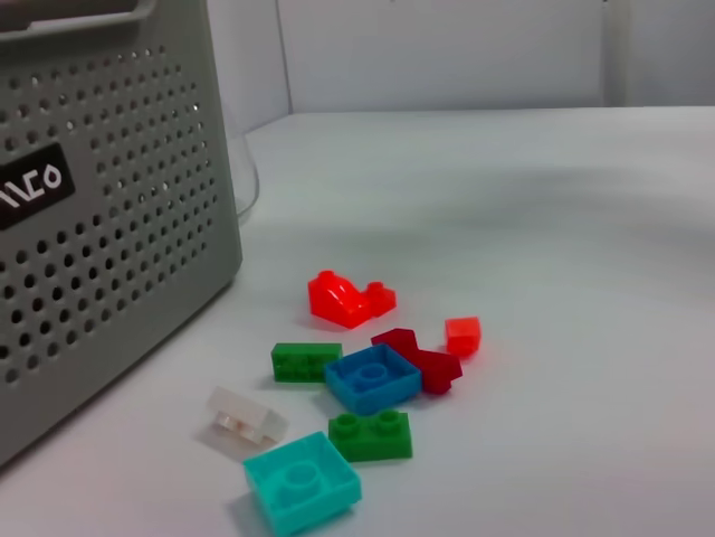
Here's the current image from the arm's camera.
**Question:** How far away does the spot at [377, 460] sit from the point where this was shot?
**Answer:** About 0.257 m.

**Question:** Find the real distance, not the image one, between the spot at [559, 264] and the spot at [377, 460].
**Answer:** ~0.196 m

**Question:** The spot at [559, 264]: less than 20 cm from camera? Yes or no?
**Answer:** No

